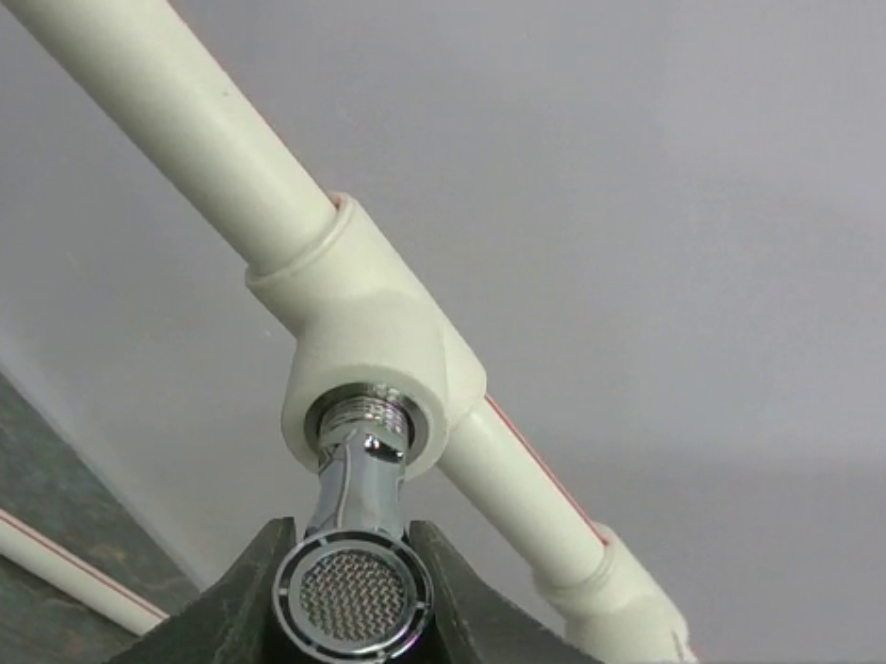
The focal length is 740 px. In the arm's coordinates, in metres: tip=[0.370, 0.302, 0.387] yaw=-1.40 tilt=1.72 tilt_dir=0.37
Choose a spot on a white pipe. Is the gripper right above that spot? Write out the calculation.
White pipe: pixel (112, 33)
Where the gripper would land: (352, 538)
Error right in the picture ≈ -0.095 m
Error up in the picture ≈ 0.048 m
Picture right, in the arm's axes = (cos(yaw), sin(yaw)) = (cos(-1.40), sin(-1.40)) = (0.170, -0.985)
Picture up, in the arm's axes = (-sin(yaw), cos(yaw)) = (0.985, 0.170)
Move = error right * picture right + error up * picture up = -0.095 * (0.170, -0.985) + 0.048 * (0.985, 0.170) = (0.031, 0.102) m
New position = tip + move = (0.370, 0.302) + (0.031, 0.102) = (0.401, 0.404) m
Length of the move = sqrt(0.031^2 + 0.102^2) = 0.107 m
Lined up (within 0.02 m)? 0.107 >= 0.02, so no
